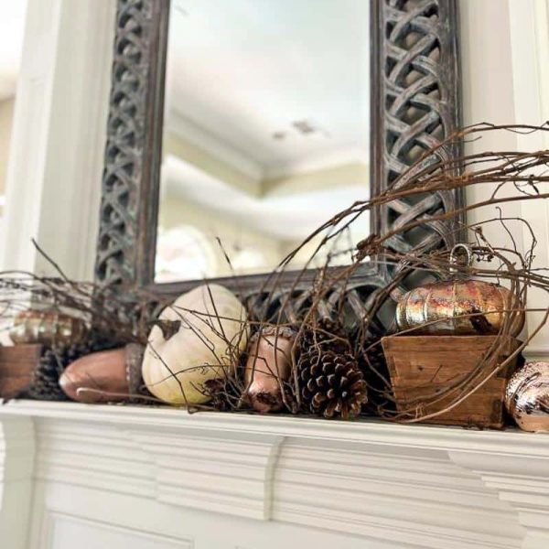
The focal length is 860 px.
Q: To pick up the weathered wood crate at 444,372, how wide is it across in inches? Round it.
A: roughly 5 inches
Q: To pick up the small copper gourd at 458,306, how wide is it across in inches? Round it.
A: roughly 5 inches
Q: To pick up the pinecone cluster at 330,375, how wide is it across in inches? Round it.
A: roughly 3 inches
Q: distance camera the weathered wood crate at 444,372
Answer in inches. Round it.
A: roughly 36 inches
